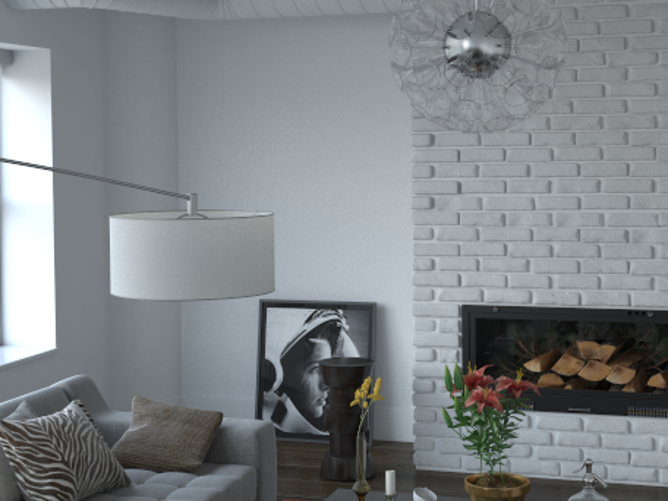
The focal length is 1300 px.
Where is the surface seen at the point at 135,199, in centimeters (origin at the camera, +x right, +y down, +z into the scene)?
(-113, -29, 735)

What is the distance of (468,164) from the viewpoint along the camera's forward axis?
6409mm

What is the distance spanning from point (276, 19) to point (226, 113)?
0.61 meters

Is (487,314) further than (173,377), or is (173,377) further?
(173,377)

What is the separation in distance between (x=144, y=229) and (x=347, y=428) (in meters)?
3.35

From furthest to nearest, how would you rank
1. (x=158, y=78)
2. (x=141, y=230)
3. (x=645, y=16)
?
(x=158, y=78) > (x=645, y=16) > (x=141, y=230)

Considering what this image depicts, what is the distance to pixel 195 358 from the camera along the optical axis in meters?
7.58

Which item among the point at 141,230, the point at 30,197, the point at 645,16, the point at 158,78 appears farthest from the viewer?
the point at 158,78

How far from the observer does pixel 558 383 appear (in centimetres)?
638

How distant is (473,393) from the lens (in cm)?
402

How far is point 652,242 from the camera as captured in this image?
20.3ft

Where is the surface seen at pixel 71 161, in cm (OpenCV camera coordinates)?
(-141, -48, 695)

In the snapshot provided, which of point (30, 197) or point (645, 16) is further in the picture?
point (30, 197)

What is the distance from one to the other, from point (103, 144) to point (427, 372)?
2270 millimetres

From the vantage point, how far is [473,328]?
6.47 meters

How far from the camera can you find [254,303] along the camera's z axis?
744 centimetres

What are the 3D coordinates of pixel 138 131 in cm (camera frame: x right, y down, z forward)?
(-111, -68, 732)

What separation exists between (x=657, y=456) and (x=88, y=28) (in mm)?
3731

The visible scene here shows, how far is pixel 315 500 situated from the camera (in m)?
6.07

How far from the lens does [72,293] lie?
7001mm

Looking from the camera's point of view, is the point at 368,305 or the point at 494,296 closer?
the point at 494,296

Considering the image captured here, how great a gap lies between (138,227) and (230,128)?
4.23 metres

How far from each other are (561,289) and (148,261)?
11.5ft
